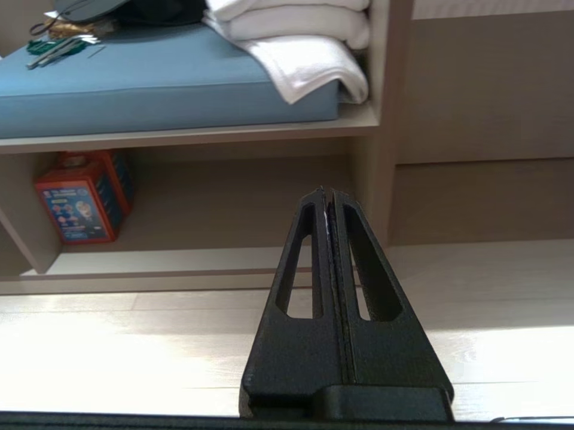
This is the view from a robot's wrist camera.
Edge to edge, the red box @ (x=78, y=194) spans 16.0 centimetres.
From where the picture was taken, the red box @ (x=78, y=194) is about 91.1 centimetres away.
